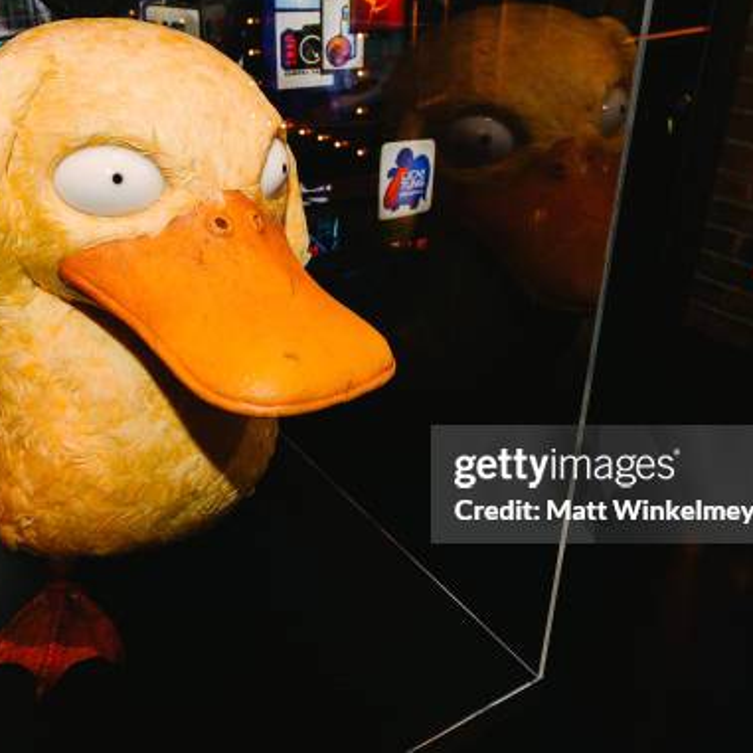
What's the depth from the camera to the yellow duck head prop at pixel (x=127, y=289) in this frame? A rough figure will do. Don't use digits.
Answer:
eighty centimetres
